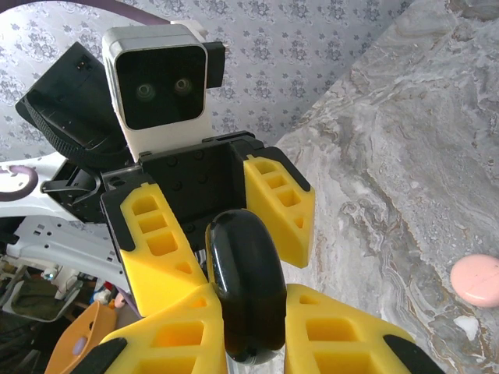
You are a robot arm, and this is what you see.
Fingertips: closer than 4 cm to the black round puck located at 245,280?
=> Yep
